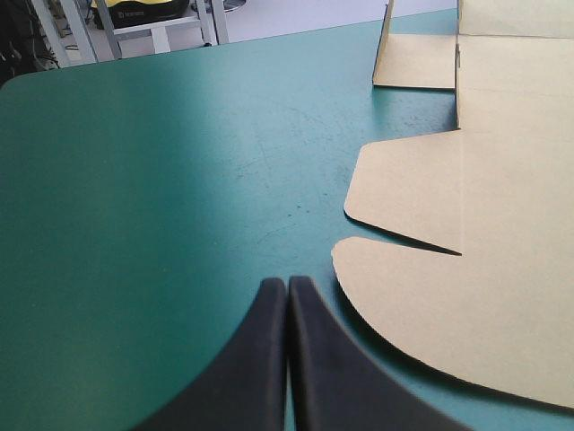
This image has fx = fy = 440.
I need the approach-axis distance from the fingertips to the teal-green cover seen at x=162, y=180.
approximately 0.334 m
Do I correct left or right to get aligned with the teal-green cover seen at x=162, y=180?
left
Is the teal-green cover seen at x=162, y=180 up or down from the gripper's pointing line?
down
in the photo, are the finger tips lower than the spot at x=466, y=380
no
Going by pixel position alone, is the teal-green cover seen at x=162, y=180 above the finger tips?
yes
